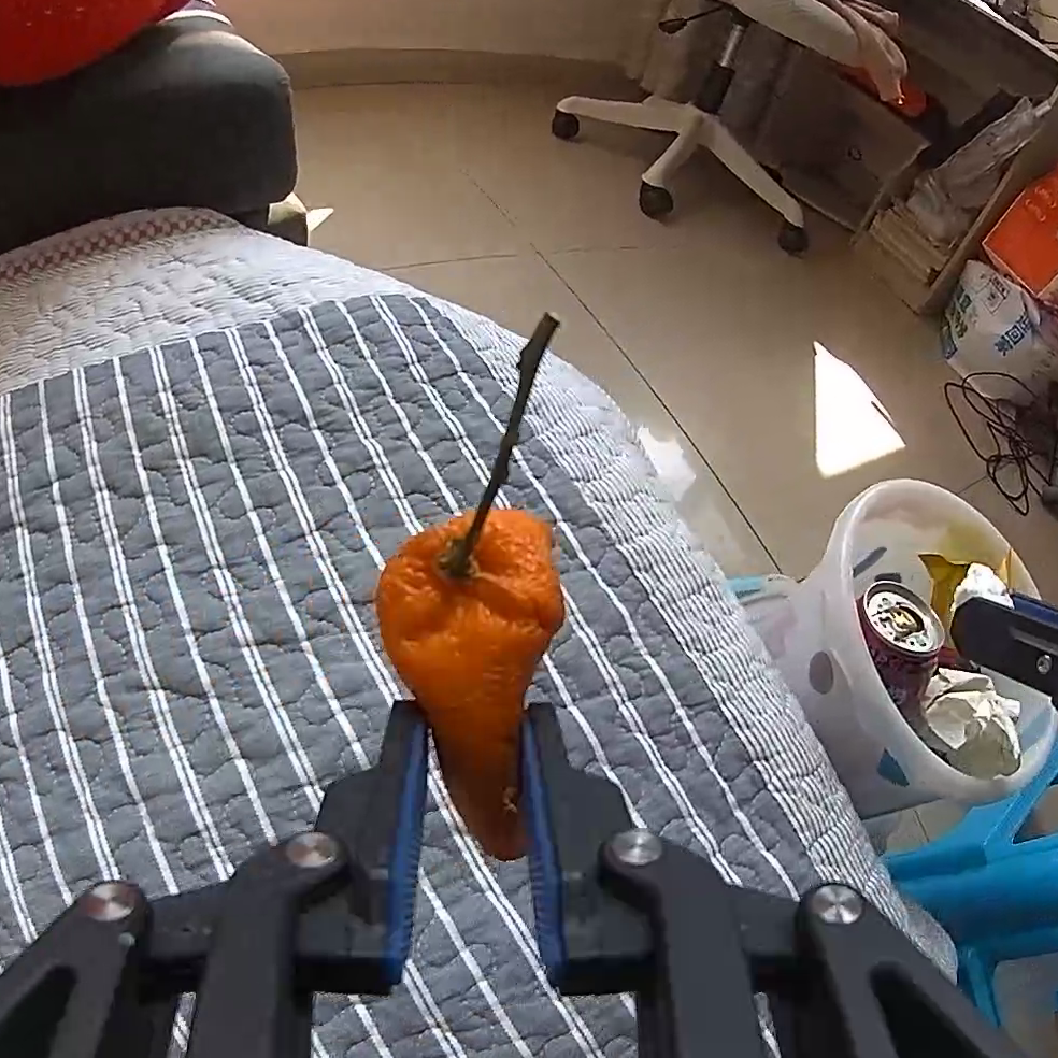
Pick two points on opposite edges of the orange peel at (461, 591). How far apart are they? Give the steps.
Real span ≈ 3.3 cm
Opposite edges: (374, 595), (562, 588)
Apparent span = sqrt((562 - 374)^2 + (595 - 588)^2) = 188 px
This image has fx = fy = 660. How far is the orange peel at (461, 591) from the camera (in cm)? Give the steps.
Depth = focal length * real span / apparent span = 660 * 3.3 / 188 = 11.6 cm
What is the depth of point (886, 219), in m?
1.120
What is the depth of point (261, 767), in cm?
22.8
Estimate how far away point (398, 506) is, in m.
0.295
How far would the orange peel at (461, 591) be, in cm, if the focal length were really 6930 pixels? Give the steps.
Depth = focal length * real span / apparent span = 6930 * 3.3 / 188 = 121.6 cm
